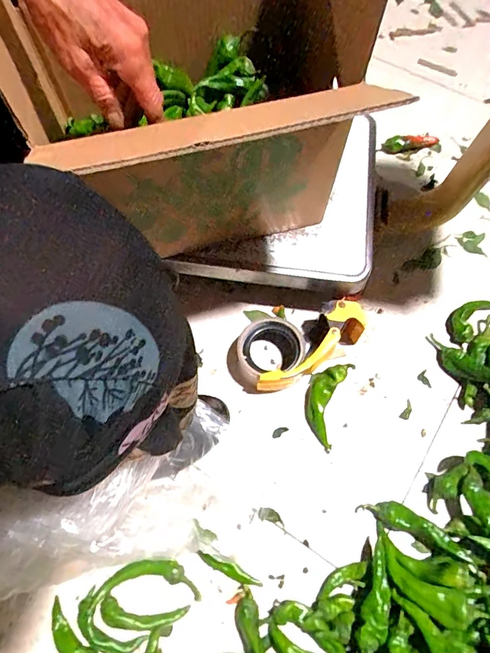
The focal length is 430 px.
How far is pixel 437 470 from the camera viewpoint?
555 mm

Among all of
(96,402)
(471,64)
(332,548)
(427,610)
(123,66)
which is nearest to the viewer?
(96,402)

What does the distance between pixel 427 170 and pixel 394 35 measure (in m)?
0.390

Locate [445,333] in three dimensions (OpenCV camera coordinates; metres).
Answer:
(0.289, 0.011, 0.624)

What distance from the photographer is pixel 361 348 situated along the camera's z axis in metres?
0.611

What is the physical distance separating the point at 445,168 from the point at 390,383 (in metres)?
0.427

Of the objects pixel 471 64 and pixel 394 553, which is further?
pixel 471 64

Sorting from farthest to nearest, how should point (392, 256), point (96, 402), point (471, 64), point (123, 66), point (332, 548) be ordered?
point (471, 64) > point (392, 256) > point (332, 548) > point (123, 66) > point (96, 402)

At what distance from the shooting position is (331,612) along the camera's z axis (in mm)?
472

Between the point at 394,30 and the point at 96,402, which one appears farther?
the point at 394,30

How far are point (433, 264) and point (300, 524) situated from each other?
42.3 centimetres

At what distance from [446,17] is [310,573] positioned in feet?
3.581

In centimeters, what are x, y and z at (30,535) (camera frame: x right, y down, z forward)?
(-18.7, 18.2, 37.7)

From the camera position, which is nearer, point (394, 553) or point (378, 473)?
point (394, 553)

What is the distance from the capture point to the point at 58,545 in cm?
38.1

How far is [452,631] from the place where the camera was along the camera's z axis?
448 millimetres

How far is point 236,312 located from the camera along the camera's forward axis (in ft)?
2.034

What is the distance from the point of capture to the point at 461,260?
0.679 meters

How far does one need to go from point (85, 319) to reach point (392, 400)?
0.520m

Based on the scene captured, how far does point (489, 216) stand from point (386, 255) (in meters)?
0.205

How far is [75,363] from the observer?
0.149 metres

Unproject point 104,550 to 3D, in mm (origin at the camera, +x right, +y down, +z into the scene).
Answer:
(-151, 240, 463)

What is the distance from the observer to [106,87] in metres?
0.350
